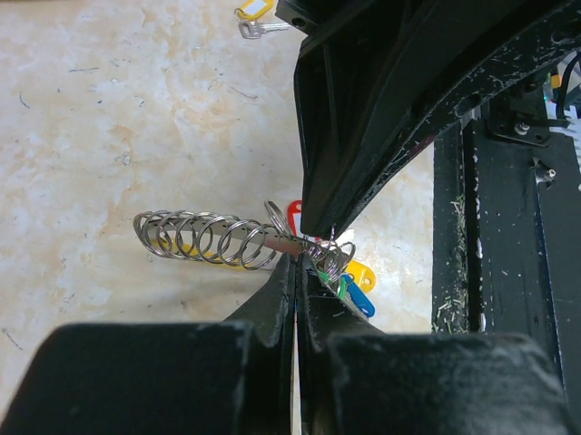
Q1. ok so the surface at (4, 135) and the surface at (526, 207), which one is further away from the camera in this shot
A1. the surface at (526, 207)

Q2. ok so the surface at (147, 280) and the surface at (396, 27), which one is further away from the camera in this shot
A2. the surface at (147, 280)

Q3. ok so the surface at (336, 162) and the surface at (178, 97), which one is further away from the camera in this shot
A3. the surface at (178, 97)

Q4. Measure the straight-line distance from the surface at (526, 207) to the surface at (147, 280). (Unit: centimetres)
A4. approx. 33.6 cm

